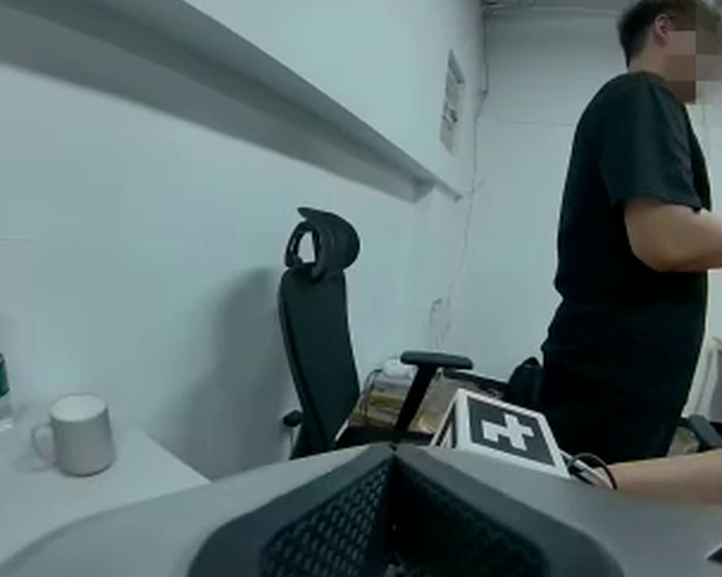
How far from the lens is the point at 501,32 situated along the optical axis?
2222 mm

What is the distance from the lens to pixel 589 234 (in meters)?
0.59

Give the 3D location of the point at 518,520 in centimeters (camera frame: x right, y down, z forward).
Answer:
(3.1, 4.7, 6.2)

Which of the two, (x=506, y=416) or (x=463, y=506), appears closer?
(x=463, y=506)

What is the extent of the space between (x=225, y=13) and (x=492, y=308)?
7.831 ft

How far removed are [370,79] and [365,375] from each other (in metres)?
1.35

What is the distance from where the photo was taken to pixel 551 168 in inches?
87.61

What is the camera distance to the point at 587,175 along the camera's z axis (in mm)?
580

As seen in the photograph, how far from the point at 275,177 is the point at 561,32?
2.50m

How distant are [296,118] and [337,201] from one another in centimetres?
36.7

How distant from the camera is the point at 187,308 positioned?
0.83 metres

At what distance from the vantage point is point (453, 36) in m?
1.73

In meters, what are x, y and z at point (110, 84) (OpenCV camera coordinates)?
(-0.475, -0.374, 0.550)

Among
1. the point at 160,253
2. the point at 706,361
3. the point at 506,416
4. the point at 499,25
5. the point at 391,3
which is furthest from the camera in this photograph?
the point at 499,25

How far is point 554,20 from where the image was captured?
2.04 meters

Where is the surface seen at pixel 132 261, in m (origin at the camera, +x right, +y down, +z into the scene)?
(-0.473, -0.053, 0.685)

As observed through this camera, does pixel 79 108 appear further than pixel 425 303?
No

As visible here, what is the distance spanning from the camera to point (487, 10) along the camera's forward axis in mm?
2186

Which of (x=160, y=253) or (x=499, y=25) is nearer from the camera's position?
(x=160, y=253)

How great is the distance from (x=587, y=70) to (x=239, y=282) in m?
2.66

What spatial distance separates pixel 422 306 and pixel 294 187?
1.48 metres

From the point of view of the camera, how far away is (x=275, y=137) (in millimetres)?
971

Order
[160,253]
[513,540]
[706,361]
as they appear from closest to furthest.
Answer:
[513,540] < [160,253] < [706,361]
